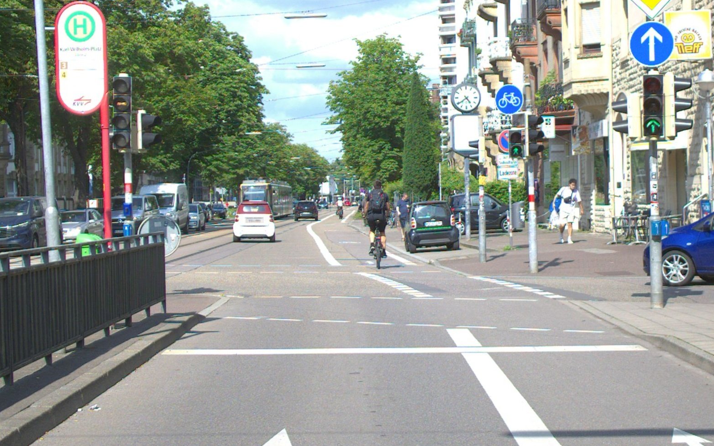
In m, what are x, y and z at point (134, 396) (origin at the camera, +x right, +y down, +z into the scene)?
(-1.68, 1.31, 11.85)

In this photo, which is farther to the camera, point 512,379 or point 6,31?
point 6,31

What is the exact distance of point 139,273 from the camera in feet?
55.1

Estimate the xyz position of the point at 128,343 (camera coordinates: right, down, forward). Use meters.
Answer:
(-2.13, 1.12, 14.62)

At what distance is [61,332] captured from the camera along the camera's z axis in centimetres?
1277

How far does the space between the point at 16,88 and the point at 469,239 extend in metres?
22.1

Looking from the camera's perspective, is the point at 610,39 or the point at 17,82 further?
the point at 17,82

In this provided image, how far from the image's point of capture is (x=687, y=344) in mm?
15071

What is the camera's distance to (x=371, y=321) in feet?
62.6

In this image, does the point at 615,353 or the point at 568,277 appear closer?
the point at 615,353

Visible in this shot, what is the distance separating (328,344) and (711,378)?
446 centimetres

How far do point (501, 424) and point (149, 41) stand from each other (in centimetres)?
6435

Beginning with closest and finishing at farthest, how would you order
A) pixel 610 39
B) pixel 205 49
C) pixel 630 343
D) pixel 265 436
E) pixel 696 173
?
1. pixel 265 436
2. pixel 630 343
3. pixel 696 173
4. pixel 610 39
5. pixel 205 49

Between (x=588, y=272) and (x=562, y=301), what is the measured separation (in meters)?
7.83

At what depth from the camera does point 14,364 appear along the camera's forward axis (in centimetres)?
1124

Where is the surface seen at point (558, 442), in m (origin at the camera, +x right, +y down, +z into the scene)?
(1.24, 1.34, 9.63)

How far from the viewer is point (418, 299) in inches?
905

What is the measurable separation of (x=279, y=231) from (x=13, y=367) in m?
46.9

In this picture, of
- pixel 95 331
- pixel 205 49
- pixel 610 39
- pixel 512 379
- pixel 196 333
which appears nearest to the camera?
pixel 512 379

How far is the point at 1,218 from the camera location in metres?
45.9

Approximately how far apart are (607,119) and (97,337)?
3791 centimetres

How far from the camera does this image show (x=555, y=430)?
1018cm

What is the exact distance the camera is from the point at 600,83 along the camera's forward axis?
1867 inches
